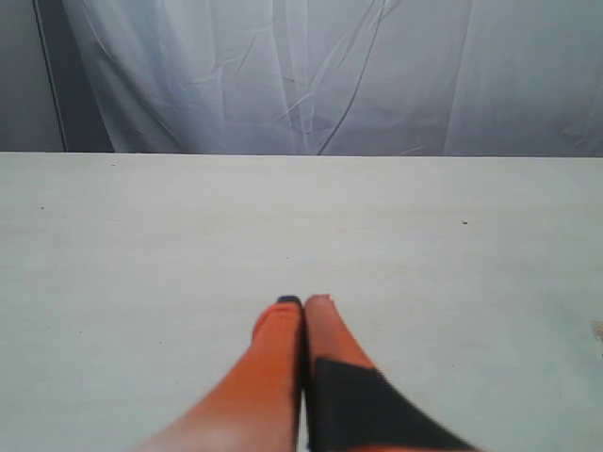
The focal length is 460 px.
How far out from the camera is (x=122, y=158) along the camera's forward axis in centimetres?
65.7

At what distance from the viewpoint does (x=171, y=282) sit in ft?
1.39

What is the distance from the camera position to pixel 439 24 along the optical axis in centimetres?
74.2

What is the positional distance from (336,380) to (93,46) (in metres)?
0.88

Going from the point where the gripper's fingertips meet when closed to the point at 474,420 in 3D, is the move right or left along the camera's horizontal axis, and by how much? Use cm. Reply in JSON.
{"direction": "right", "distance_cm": 11.5}

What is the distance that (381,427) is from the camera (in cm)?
6.5

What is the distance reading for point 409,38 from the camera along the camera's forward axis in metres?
0.75

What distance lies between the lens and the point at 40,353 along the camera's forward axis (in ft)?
1.14

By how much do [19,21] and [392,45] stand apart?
58.7 centimetres

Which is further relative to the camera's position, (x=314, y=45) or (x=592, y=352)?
(x=314, y=45)

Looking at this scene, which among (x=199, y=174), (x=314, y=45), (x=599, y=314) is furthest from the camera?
(x=314, y=45)

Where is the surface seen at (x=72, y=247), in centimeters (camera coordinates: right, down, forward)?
(-22.7, 4.2, 46.6)

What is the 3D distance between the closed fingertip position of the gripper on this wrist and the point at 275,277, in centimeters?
32.2

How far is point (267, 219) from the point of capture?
1.742ft

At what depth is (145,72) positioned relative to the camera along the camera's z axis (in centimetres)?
81.6

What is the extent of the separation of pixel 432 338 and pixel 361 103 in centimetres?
50.6

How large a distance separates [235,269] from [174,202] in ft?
0.51

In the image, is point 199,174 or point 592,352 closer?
point 592,352

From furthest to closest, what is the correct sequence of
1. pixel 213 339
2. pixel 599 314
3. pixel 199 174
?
pixel 199 174 > pixel 599 314 > pixel 213 339

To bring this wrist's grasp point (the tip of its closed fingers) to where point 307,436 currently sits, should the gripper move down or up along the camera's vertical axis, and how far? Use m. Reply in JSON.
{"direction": "down", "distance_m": 0.113}

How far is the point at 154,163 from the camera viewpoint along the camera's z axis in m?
0.65

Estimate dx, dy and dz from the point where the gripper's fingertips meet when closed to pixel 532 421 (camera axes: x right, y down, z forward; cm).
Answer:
(15.5, 11.4, 19.6)

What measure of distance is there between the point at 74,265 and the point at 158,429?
0.681 feet

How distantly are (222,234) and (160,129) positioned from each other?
46.4cm

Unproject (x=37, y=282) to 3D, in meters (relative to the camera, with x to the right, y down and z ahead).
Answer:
(-0.233, 0.069, 0.415)

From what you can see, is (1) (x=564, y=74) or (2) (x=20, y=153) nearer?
(2) (x=20, y=153)

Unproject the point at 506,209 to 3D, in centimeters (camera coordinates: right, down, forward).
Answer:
(25.7, 0.5, 58.2)
